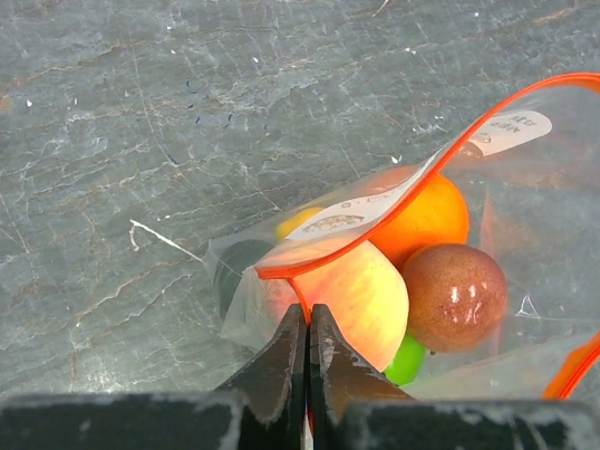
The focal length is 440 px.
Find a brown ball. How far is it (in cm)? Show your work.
Position in the image: (456, 285)
Endpoints: (450, 245), (462, 350)
Size in the image = sqrt((462 - 450)^2 + (350 - 245)^2) = 106 px
Actual size: about 5.6 cm
Distance = focal length * actual size / size in the image = 440 * 5.6 / 106 = 23.2 cm
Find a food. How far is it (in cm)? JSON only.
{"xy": [436, 218], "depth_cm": 26.1}
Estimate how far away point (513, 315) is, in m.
0.408
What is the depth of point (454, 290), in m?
0.221
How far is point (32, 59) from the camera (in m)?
0.345
